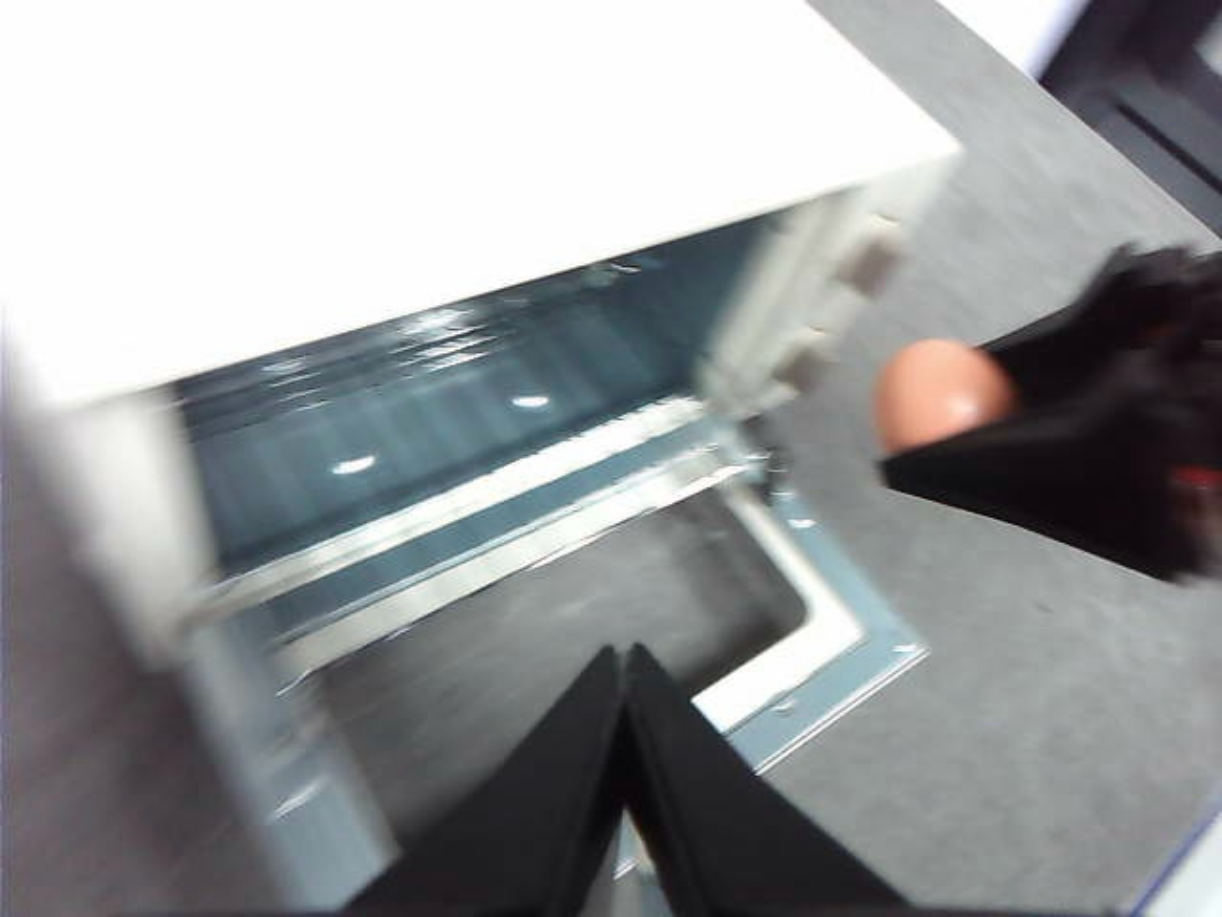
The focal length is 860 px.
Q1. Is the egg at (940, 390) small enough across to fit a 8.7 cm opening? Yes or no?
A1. yes

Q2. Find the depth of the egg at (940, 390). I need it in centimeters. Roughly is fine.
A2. The egg at (940, 390) sits 27 cm from the camera.

